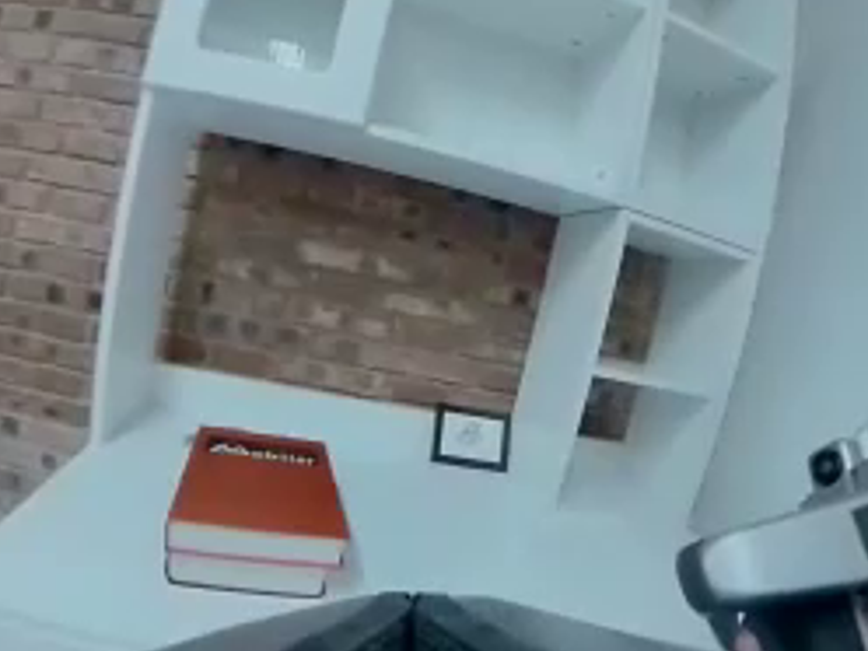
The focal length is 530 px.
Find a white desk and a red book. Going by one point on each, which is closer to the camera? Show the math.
White desk: pixel (96, 579), depth: about 42.8 cm
Red book: pixel (257, 495), depth: about 51.6 cm
Depths: 42.8 < 51.6
Closer to the camera: white desk
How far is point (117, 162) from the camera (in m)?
0.91
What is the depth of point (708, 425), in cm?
83.1
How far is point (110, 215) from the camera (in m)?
0.93
